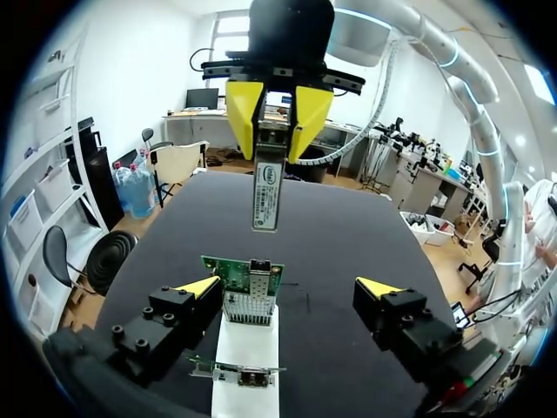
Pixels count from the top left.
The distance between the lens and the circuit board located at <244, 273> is 14.2 cm.
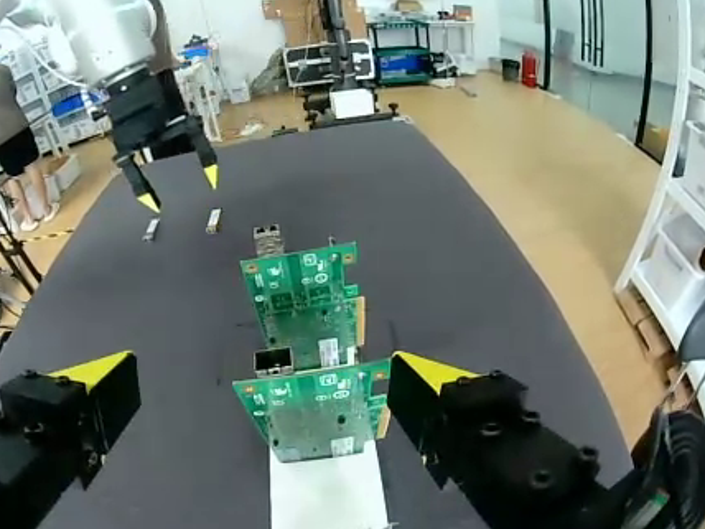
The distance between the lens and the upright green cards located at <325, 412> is 15.7 cm.
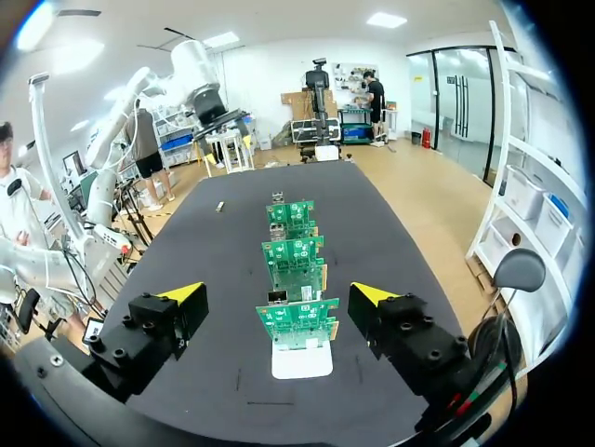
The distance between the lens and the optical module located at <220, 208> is 58.1 cm.
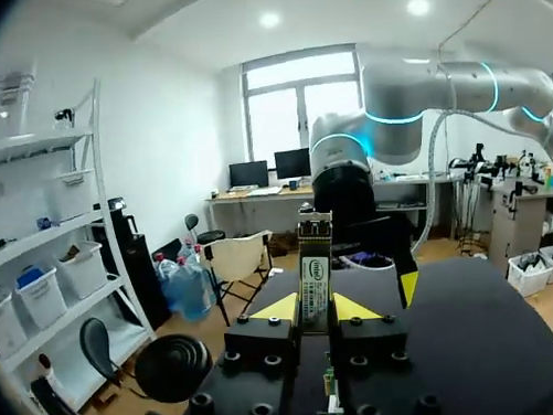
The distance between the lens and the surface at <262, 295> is 59.9 cm.
